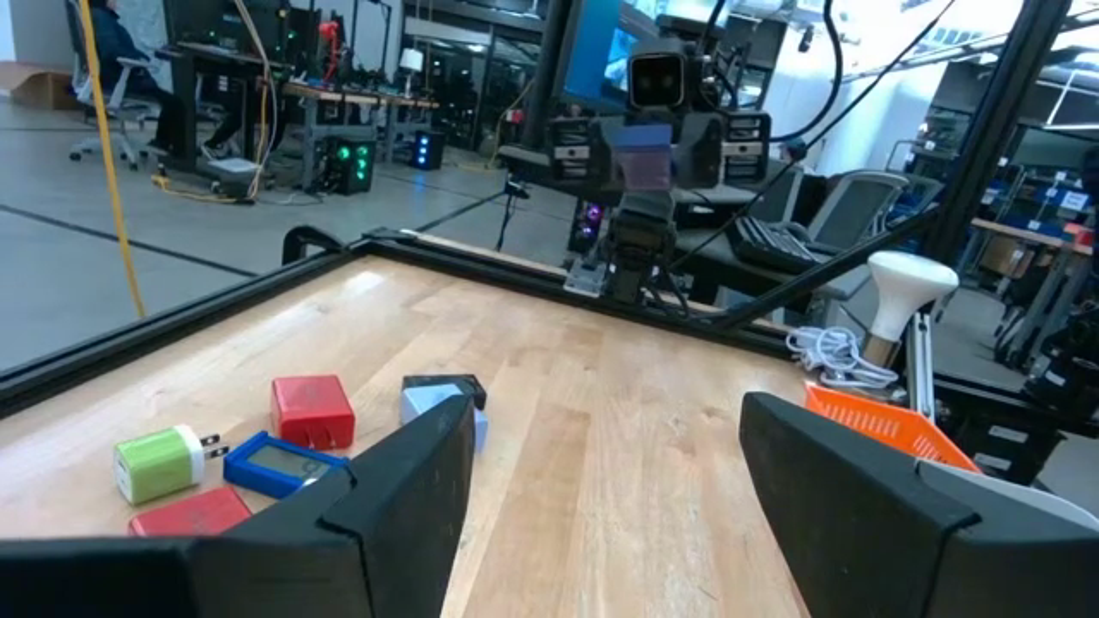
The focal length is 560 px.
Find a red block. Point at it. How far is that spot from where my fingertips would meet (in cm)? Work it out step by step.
Where the fingertips would meet: pixel (605, 412), depth ~ 11.0 cm
Red block: pixel (311, 405), depth ~ 37.0 cm
Ahead = object depth - fingertip depth = 37.0 - 11.0 = 26.0 cm
Right of the fingertips ~ -17.2 cm
Down from the fingertips ~ 4.1 cm
Total distance = sqrt(ahead**2 + right**2 + down**2) = sqrt(26.0**2 + (-17.2)**2 + 4.1**2) = 31.4 cm
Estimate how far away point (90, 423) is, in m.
0.35
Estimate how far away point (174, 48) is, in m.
3.45
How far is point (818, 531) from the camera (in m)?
0.08
